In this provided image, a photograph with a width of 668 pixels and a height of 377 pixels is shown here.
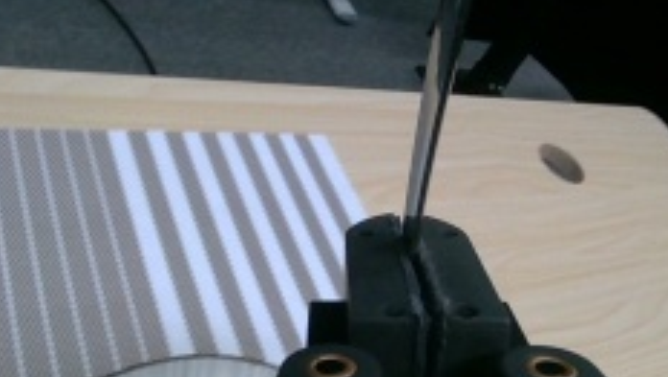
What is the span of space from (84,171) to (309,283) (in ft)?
0.451

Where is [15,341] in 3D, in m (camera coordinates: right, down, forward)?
(-0.137, 0.066, 0.266)

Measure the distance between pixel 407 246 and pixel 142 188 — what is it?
27.5 cm

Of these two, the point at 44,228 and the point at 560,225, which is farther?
the point at 560,225

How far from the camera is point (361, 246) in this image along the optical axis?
0.345 feet

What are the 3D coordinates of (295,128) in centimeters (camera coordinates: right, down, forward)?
(-2.7, -4.2, 44.3)

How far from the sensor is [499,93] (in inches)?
74.68

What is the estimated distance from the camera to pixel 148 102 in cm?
40.1

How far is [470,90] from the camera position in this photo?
6.189 ft

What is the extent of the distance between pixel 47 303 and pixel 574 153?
1.572 ft

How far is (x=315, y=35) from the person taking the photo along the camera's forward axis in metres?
1.884

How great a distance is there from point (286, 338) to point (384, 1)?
6.762 ft

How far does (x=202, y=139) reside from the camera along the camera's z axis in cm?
39.8

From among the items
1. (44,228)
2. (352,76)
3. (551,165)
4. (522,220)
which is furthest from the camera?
(352,76)

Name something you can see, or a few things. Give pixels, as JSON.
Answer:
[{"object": "thin metal handle", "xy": [433, 113]}]

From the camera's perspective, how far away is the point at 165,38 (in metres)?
1.586

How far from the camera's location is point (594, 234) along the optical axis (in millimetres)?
511

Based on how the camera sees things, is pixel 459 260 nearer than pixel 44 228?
Yes
